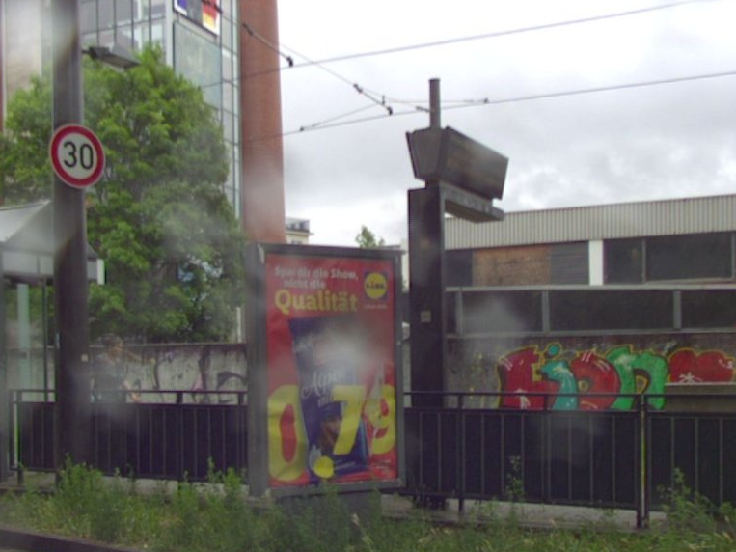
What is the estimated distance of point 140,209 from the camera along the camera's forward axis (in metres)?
31.3

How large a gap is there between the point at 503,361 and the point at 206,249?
58.2ft

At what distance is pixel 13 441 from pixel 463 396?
5.07m

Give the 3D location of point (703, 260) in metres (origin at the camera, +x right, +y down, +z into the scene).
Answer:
(7.59, -0.31, 22.83)

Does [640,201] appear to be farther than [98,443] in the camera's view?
Yes

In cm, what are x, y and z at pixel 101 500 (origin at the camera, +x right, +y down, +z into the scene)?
(-222, 181, 775)

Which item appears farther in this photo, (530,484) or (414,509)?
(414,509)

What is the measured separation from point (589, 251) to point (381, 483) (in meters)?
17.3

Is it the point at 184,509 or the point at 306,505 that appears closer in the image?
the point at 306,505

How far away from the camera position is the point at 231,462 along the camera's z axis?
8.76 m

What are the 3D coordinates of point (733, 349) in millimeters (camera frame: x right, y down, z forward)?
(6029, 1230, 16583)

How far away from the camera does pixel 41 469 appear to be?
380 inches

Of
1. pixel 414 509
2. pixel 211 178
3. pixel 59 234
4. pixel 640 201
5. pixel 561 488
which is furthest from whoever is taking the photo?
pixel 211 178

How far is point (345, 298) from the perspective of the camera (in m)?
7.47

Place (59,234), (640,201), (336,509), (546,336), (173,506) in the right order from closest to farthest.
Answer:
(336,509)
(173,506)
(59,234)
(546,336)
(640,201)

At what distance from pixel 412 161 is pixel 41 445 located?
4812 millimetres

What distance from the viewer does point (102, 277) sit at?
11.8 meters

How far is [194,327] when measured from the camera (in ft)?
110

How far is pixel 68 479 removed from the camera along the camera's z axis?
847 cm

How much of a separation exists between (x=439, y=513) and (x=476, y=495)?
330 millimetres

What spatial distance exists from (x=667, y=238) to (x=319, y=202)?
57.3ft

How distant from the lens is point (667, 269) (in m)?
27.1

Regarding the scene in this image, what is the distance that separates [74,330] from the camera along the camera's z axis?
30841mm
